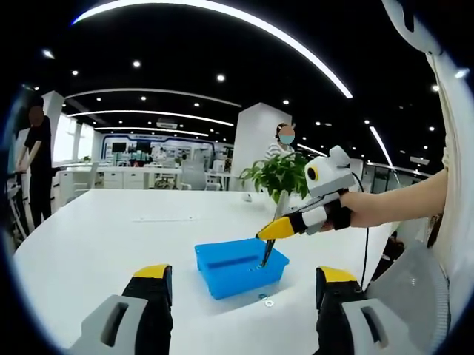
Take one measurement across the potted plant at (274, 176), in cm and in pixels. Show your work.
Physical size ~ 22.1 cm
Edge pixels: (271, 158), (279, 199)
Size in the image = sqrt((279 - 271)**2 + (199 - 158)**2) = 42 px
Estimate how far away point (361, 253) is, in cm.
41.3
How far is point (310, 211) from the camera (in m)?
0.20
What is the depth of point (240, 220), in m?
0.66
